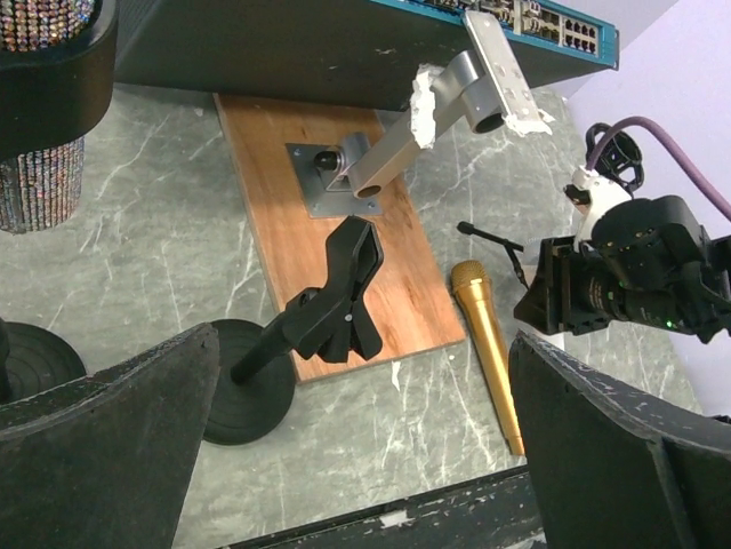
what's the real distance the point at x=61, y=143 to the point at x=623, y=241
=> 14.4 inches
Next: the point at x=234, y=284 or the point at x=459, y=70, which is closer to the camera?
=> The point at x=459, y=70
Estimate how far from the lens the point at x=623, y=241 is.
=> 14.6 inches
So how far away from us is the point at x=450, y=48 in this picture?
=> 16.9 inches
